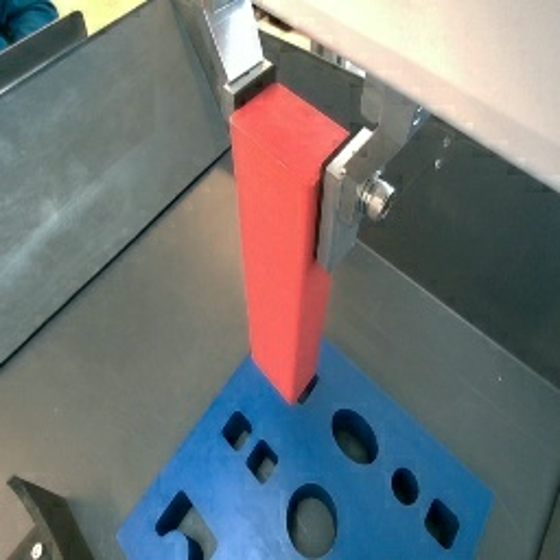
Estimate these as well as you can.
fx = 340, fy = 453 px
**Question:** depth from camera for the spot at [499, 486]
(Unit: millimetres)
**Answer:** Approx. 324 millimetres

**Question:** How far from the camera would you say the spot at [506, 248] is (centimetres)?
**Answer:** Approx. 33.0 centimetres

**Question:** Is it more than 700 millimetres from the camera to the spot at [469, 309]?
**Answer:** No

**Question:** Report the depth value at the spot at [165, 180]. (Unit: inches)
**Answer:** Approx. 20.7 inches

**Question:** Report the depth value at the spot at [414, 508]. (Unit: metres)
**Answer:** Approx. 0.278 metres

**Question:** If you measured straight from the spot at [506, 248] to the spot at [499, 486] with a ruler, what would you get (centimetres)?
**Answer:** Approx. 17.3 centimetres

